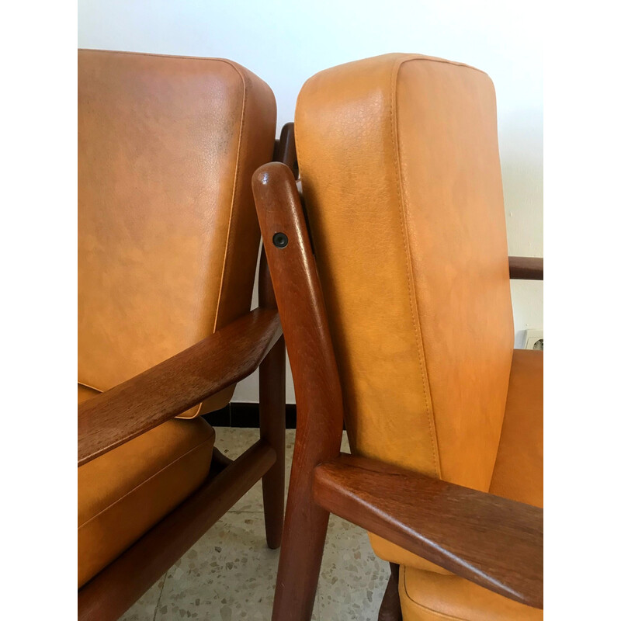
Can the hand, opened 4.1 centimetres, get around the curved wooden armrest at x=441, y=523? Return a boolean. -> False
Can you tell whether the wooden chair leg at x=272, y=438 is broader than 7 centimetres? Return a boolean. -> False
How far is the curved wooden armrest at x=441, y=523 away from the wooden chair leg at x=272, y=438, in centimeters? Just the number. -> 52.6
